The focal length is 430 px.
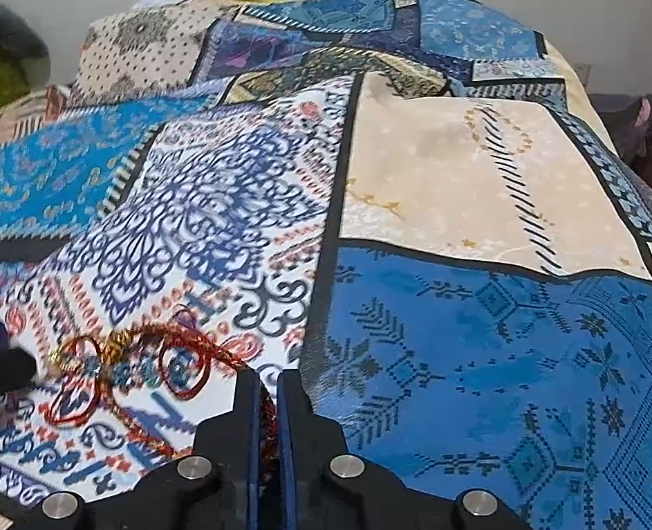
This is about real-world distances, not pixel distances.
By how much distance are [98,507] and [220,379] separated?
6.9 cm

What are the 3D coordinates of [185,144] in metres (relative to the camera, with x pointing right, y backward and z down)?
(-0.104, -0.304, -0.092)

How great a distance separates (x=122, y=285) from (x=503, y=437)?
0.148 m

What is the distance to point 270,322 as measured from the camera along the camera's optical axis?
143 millimetres

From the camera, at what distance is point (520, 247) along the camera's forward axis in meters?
0.190

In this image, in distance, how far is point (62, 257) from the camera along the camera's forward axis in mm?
172

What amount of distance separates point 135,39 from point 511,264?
0.635m

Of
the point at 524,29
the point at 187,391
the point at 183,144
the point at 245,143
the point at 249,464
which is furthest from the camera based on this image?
the point at 524,29

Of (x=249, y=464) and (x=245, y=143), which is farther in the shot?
(x=245, y=143)

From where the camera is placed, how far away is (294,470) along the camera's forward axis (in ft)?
0.251

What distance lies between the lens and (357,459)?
7.8 cm

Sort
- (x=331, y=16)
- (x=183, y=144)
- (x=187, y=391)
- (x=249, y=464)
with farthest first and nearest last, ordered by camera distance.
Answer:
(x=331, y=16)
(x=183, y=144)
(x=187, y=391)
(x=249, y=464)

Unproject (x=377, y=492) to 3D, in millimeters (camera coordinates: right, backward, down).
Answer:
(10, -69, 41)

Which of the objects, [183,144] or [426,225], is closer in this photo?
[426,225]

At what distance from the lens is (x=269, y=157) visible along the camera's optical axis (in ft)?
0.701

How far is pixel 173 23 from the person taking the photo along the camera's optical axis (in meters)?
0.567

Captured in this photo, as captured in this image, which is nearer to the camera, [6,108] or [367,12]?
[367,12]

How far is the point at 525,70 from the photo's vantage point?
0.474 m

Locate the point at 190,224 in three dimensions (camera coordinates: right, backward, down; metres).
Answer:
(-0.059, -0.180, -0.018)

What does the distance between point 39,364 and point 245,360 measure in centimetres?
8.5

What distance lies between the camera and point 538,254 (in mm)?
186

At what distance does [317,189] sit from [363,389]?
11.6 centimetres

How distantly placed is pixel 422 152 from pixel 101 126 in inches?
12.48
